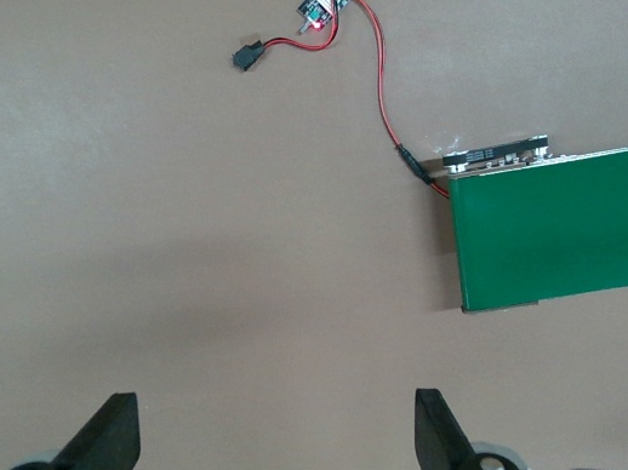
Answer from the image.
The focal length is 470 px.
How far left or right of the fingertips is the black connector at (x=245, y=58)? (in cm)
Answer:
Left: 6.3 cm.
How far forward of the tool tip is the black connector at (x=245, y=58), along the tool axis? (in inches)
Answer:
15.2 in.
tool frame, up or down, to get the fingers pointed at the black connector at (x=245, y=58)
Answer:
Up.
